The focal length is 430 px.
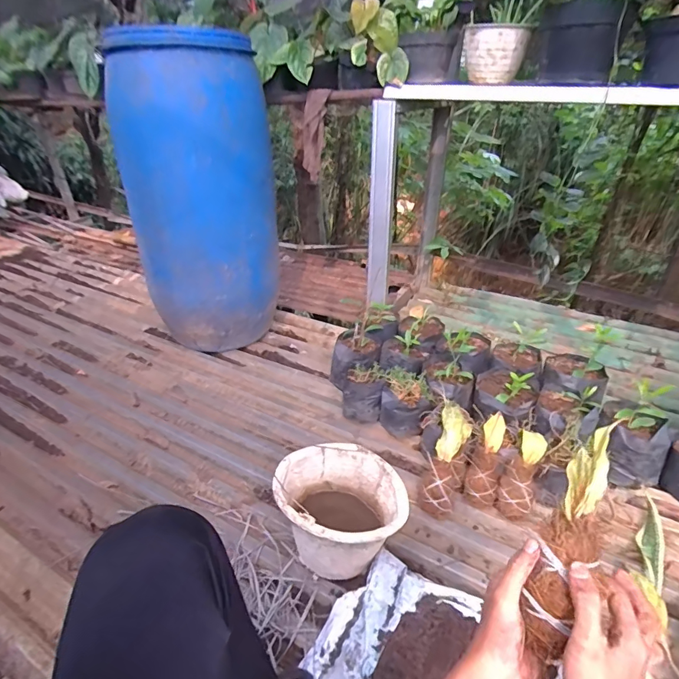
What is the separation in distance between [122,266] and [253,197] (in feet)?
4.043

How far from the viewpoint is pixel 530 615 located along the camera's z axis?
389 mm

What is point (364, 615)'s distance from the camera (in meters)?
0.705

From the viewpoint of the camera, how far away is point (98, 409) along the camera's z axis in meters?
1.218

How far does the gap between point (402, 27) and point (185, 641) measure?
159.8 cm

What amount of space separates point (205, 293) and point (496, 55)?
1.007 meters

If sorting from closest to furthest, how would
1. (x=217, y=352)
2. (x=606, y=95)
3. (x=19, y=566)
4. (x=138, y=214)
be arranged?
(x=19, y=566), (x=606, y=95), (x=138, y=214), (x=217, y=352)

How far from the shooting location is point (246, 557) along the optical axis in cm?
84.1

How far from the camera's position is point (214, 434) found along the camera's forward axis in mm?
1157

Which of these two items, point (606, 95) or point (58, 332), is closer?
point (606, 95)

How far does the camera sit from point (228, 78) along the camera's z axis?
1123 mm

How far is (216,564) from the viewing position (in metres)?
0.382

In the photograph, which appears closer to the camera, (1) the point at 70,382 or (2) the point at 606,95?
(2) the point at 606,95

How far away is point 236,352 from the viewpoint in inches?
59.02

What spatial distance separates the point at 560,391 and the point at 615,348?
54.2 centimetres

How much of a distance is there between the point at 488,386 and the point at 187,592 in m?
0.931

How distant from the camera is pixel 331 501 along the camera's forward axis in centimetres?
92.5

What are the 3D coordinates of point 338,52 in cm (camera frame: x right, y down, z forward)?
(-0.4, -86.9, 129.7)

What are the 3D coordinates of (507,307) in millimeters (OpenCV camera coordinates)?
(727, -136, 1851)

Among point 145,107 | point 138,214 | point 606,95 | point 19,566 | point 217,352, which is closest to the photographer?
point 19,566

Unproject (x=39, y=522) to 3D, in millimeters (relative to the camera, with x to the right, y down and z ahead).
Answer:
(-656, 400, 937)

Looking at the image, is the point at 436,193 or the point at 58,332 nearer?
the point at 58,332

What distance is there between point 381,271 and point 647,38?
33.53 inches
